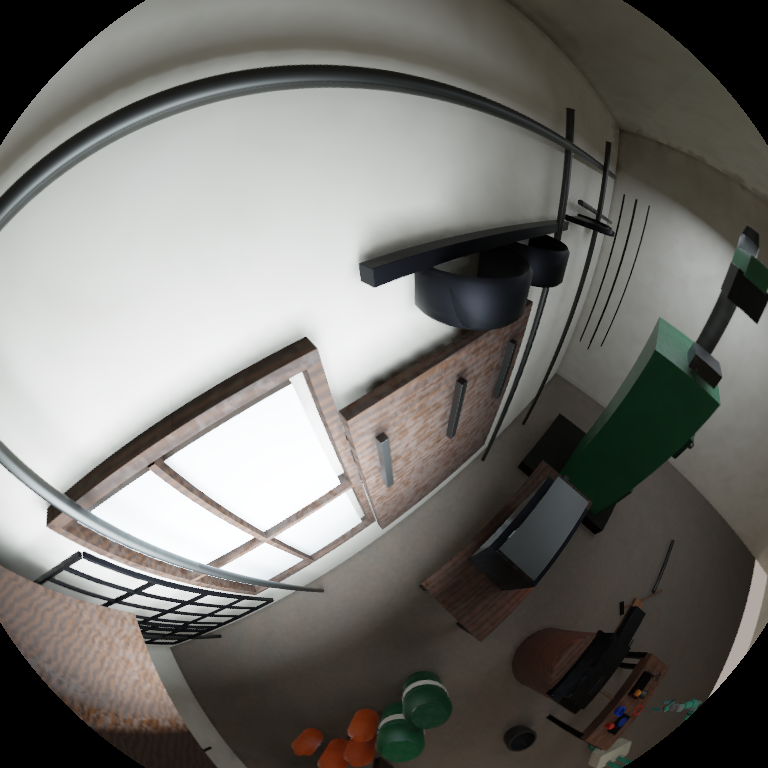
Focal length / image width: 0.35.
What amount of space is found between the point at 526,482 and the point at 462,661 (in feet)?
6.57

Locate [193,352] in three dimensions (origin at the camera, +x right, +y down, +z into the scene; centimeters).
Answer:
(-48.5, -8.0, 57.4)

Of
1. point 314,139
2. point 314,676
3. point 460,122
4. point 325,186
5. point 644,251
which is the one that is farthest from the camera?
point 644,251

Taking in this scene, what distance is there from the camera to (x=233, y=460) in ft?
2.60

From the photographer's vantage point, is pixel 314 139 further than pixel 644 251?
No

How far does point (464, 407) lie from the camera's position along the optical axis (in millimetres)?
1515

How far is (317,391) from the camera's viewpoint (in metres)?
0.83

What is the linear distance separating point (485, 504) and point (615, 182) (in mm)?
4369

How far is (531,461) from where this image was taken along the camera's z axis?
296.8 centimetres

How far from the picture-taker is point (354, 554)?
2.57 meters

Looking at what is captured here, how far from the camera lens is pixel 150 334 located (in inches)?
18.50

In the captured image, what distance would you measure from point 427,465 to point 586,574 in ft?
8.81

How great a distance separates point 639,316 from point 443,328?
3.51m

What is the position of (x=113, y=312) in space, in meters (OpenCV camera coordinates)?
(-0.602, -0.159, 0.377)

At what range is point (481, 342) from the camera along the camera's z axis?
3.924ft

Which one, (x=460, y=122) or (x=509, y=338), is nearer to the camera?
(x=460, y=122)

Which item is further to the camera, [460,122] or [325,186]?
[460,122]

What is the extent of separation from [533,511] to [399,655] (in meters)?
2.10

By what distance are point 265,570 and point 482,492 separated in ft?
8.25

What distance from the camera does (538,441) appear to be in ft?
10.33

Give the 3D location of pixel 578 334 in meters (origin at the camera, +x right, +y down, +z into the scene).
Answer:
(3.072, -0.782, 3.495)

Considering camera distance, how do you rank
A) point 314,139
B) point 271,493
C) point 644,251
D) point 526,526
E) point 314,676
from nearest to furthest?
point 314,139, point 271,493, point 526,526, point 314,676, point 644,251

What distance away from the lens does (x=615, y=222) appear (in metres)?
2.13
